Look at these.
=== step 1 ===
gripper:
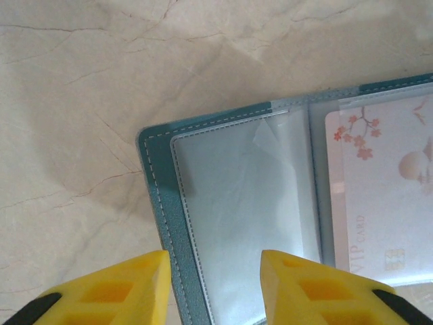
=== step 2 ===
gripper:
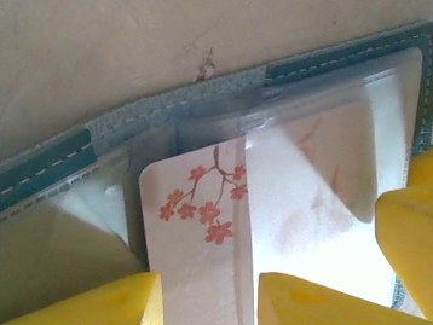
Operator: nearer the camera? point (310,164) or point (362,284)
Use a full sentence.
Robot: From the camera's viewpoint, the closer of point (310,164) and point (362,284) is point (310,164).
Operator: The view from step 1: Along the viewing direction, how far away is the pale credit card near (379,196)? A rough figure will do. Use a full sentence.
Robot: The camera sees the pale credit card near (379,196) at a depth of 0.12 meters.
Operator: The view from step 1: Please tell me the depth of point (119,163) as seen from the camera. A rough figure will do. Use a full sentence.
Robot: The distance between the camera and point (119,163) comes out to 0.13 meters.
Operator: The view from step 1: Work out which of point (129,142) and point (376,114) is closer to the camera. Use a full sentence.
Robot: From the camera's viewpoint, the closer of point (129,142) and point (376,114) is point (376,114).
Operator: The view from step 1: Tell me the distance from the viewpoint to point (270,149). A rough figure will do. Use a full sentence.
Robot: Measured from the camera, point (270,149) is 0.12 meters away.
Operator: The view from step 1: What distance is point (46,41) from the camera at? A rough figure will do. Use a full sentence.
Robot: Point (46,41) appears at a camera distance of 0.12 meters.
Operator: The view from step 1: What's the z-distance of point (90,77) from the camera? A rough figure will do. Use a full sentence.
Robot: The depth of point (90,77) is 0.12 meters.
